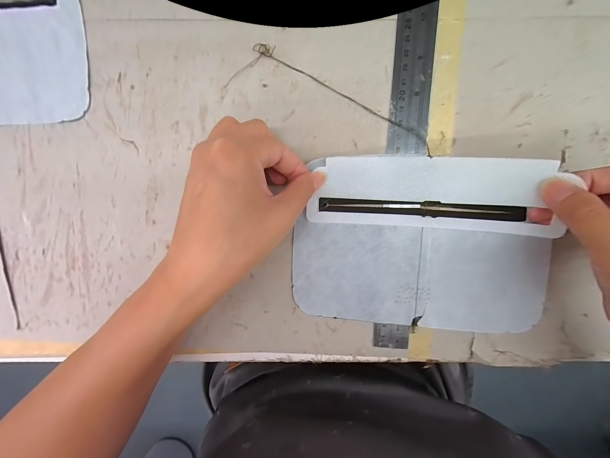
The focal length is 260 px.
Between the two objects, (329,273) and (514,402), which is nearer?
(329,273)

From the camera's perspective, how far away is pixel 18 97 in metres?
0.217

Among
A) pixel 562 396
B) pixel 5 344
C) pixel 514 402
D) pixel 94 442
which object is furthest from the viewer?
pixel 514 402

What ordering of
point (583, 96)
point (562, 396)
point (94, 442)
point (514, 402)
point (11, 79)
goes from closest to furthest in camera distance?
point (94, 442), point (583, 96), point (11, 79), point (562, 396), point (514, 402)

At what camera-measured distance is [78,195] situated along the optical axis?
0.734 feet

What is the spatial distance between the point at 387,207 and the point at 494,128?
97 millimetres

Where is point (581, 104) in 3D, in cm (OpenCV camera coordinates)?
(20.1, -9.1, 18.6)

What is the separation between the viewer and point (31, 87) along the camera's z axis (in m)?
0.216

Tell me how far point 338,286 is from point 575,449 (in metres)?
0.349

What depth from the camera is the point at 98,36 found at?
0.206 meters

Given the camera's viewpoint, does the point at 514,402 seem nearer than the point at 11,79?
No

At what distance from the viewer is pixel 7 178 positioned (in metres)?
0.226

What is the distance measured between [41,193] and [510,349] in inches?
16.46

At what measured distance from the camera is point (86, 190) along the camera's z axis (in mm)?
224

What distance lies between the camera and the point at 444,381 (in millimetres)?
335

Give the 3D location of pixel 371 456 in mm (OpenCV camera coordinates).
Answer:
(43, 145, 163)

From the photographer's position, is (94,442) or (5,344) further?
(5,344)

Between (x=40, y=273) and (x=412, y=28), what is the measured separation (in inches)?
14.71

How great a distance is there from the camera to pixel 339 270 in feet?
0.702

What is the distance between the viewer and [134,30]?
20.5 centimetres

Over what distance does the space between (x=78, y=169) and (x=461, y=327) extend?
1.149 ft

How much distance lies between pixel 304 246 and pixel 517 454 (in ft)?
0.658

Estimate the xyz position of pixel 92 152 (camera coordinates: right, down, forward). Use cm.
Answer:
(-18.1, -6.5, 21.8)
